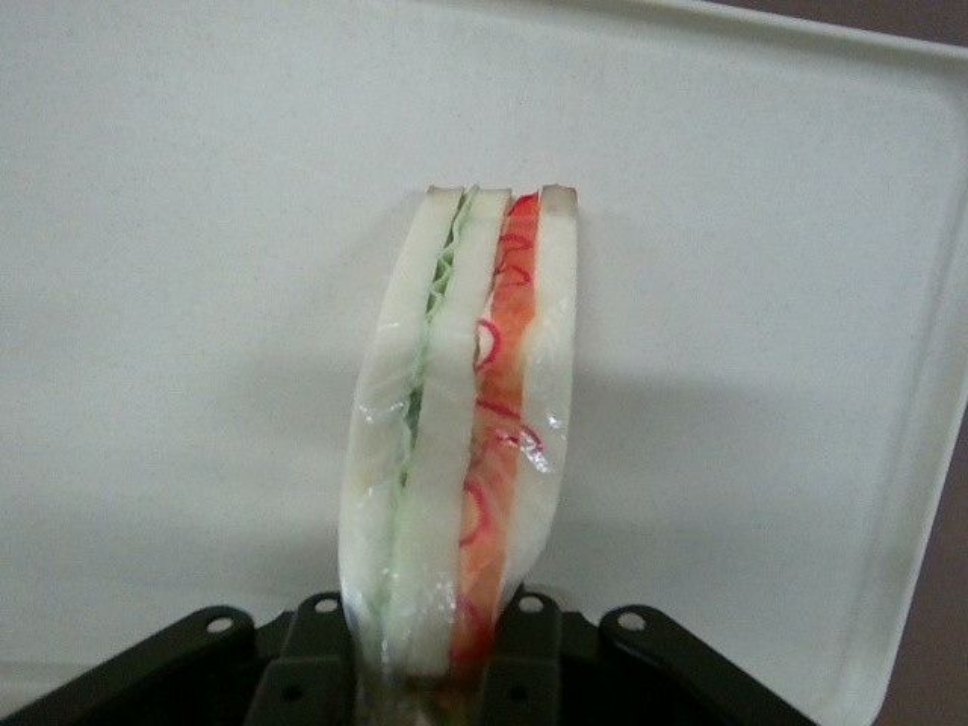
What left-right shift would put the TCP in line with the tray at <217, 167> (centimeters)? 7.1 centimetres left
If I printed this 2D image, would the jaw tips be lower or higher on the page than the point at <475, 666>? higher
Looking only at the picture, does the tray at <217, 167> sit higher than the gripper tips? yes
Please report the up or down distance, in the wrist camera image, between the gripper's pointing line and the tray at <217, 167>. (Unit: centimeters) 11.1 centimetres up
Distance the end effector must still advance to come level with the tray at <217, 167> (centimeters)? 3.5 centimetres
